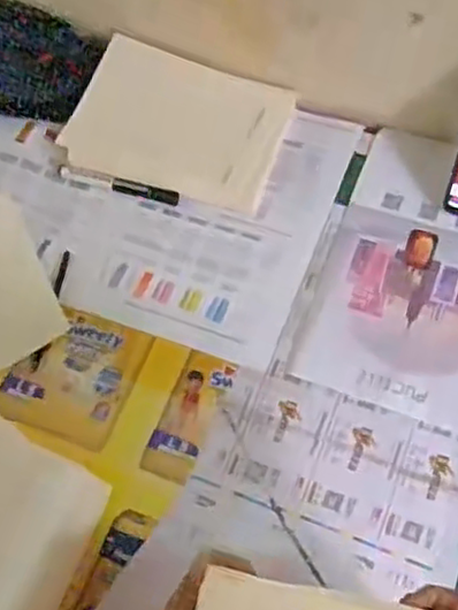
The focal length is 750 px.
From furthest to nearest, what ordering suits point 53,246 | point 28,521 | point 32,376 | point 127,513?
point 53,246 > point 32,376 > point 127,513 > point 28,521

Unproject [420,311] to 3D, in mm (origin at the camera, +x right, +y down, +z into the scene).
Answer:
(203, 7, 786)

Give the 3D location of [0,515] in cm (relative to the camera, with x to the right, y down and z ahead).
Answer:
(-15.1, 13.9, 49.4)

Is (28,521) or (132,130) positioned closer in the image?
(28,521)

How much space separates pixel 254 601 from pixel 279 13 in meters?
0.63

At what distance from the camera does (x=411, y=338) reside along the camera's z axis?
2.543 feet

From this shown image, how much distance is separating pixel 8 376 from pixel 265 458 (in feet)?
0.91

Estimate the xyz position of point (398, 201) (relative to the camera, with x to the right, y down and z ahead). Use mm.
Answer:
(195, -118, 853)

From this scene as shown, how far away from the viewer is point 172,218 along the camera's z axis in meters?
0.88

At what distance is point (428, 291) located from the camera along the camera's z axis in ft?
2.60

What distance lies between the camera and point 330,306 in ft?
2.62

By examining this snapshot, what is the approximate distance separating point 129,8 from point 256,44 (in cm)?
18.1

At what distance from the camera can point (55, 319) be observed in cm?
81.9

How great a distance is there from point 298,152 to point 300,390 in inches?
11.83

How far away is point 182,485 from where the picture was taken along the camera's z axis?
72.1cm

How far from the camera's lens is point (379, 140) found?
89.0cm

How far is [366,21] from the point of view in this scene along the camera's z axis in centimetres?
79.2

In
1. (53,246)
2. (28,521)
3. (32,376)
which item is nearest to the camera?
(28,521)

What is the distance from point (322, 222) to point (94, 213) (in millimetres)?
268

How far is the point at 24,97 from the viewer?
1017 millimetres

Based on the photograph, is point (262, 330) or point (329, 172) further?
point (329, 172)

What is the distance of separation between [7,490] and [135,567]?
0.797 ft
